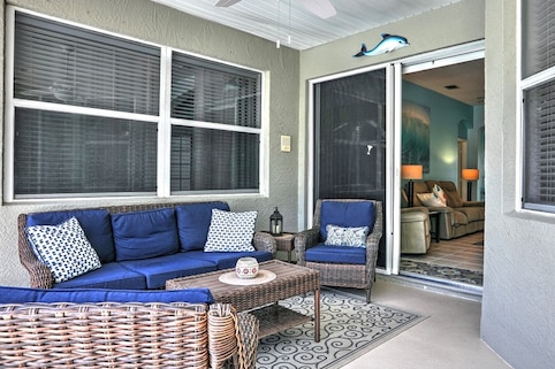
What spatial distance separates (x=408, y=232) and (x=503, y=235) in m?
2.87

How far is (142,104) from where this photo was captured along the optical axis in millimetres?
3974

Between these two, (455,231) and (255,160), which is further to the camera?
(455,231)

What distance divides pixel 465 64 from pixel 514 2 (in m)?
3.63

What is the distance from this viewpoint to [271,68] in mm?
4910

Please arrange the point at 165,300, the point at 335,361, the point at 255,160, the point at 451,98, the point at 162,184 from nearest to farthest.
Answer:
the point at 165,300
the point at 335,361
the point at 162,184
the point at 255,160
the point at 451,98

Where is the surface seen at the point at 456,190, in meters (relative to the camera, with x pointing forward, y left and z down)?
(7.70, -3.69, 0.12)

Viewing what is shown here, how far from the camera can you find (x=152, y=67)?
13.2ft

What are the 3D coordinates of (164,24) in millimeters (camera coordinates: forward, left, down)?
(4002, 1148, -1631)

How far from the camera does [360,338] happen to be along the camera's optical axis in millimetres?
2783

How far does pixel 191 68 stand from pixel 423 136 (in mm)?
4917

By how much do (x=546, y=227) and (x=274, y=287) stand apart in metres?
1.63

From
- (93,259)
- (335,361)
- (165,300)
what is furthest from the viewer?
(93,259)

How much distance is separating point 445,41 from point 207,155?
9.19 feet

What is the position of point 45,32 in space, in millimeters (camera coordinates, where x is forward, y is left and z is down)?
(3423, 1973, -1299)

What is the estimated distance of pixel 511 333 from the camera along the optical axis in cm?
235

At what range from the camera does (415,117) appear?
716 centimetres

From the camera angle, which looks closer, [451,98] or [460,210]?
[460,210]

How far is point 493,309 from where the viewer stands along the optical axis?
2.58 metres

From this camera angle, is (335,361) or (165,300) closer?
(165,300)

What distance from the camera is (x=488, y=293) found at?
8.71 feet

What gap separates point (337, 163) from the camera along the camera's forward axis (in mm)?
4895

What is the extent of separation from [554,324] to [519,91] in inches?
56.6
